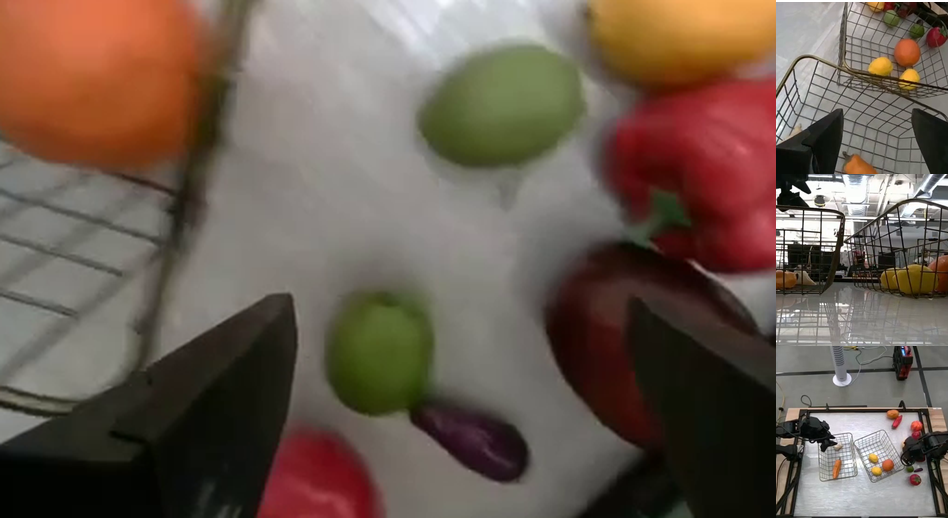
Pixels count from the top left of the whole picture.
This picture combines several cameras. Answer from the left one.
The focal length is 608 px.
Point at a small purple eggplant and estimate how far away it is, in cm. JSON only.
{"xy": [467, 437], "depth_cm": 24.9}
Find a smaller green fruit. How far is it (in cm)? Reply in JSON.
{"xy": [378, 353], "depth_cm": 22.2}
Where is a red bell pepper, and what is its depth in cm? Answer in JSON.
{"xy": [732, 160], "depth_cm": 19.1}
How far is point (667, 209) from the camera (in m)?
0.211
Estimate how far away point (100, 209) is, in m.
0.252
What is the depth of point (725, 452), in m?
0.079
